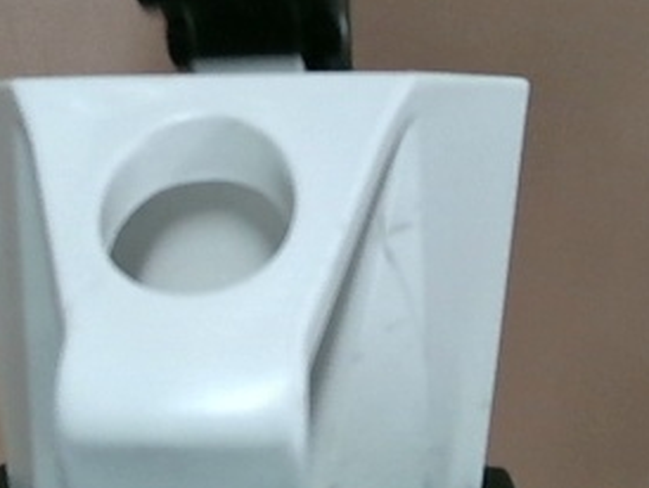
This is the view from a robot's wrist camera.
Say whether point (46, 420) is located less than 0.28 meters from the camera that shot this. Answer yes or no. Yes
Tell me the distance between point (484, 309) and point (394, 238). ~0.021 meters
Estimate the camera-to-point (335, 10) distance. ~0.176 meters
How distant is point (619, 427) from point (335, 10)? ~0.473 meters
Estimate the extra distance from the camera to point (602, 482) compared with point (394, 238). ~0.450 meters
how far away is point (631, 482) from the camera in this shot ~0.581 meters
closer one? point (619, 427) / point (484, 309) Point (484, 309)
